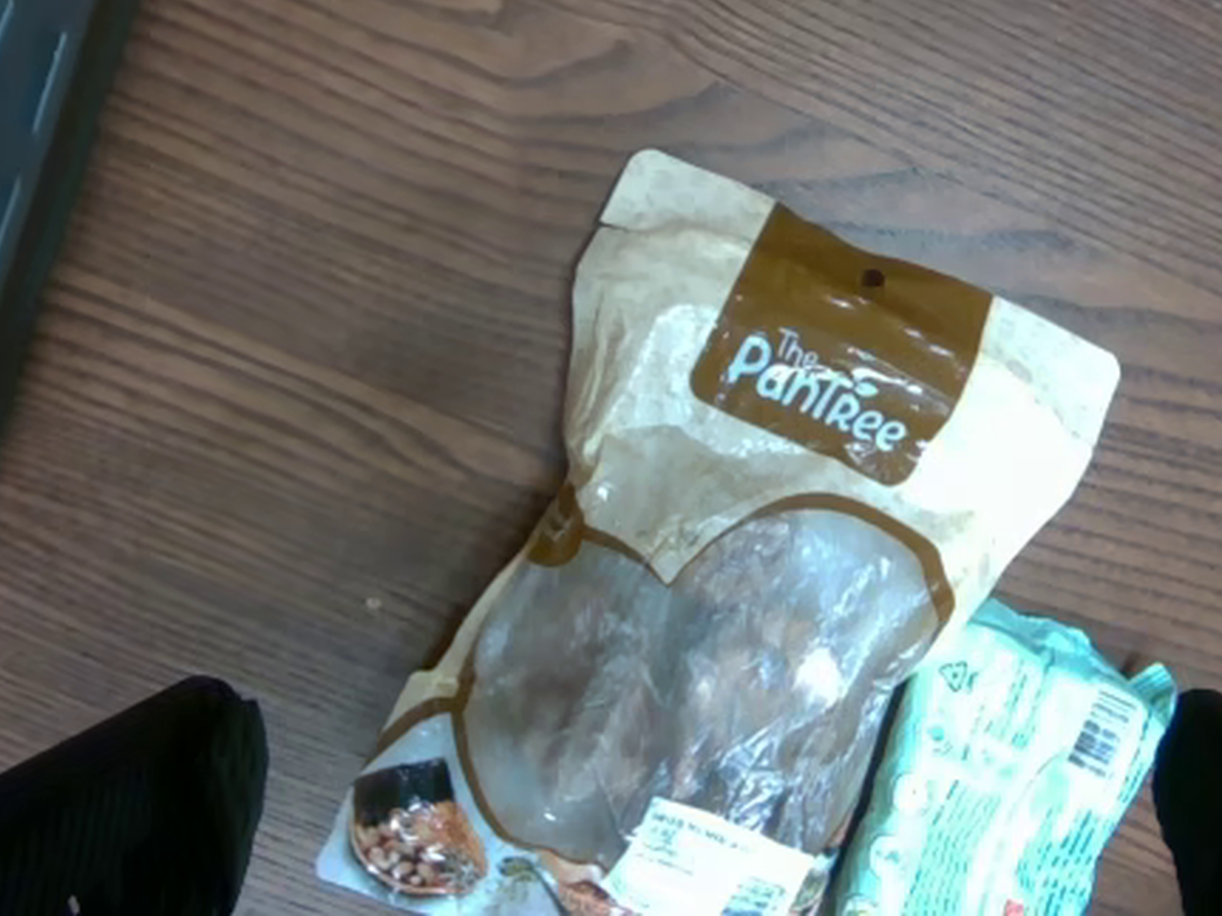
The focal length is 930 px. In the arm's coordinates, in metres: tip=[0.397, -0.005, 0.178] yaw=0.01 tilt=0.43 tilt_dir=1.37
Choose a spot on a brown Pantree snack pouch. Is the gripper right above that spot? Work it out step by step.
Brown Pantree snack pouch: at (837, 418)
Spot straight below the gripper: (640, 515)
Error right in the image ≈ 0.053 m
Error up in the image ≈ 0.024 m
Image right, in the arm's axes = (cos(yaw), sin(yaw)) = (cos(0.01), sin(0.01)) = (1.000, 0.010)
Image up, in the arm's axes = (-sin(yaw), cos(yaw)) = (-0.010, 1.000)
Move = error right × image right + error up × image up = 0.053 × (1.000, 0.010) + 0.024 × (-0.010, 1.000) = (0.053, 0.025) m
Goal = tip + move = (0.397, -0.005) + (0.053, 0.025) = (0.450, 0.020) m
Distance to move = √(0.053² + 0.025²) = 0.059 m
Lined up (within 0.02 m)? 0.059 ≥ 0.02, so no
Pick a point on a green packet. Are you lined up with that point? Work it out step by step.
Green packet: at (1024, 735)
Spot straight below the gripper: (640, 515)
Error right in the image ≈ 0.113 m
Error up in the image ≈ -0.068 m
Image right, in the arm's axes = (cos(yaw), sin(yaw)) = (cos(0.01), sin(0.01)) = (1.000, 0.010)
Image up, in the arm's axes = (-sin(yaw), cos(yaw)) = (-0.010, 1.000)
Move = error right × image right + error up × image up = 0.113 × (1.000, 0.010) + (-0.068) × (-0.010, 1.000) = (0.114, -0.067) m
Goal = tip + move = (0.397, -0.005) + (0.114, -0.067) = (0.511, -0.072) m
Distance to move = √(0.114² + (-0.067)²) = 0.132 m
Lined up (within 0.02 m)? 0.132 ≥ 0.02, so no
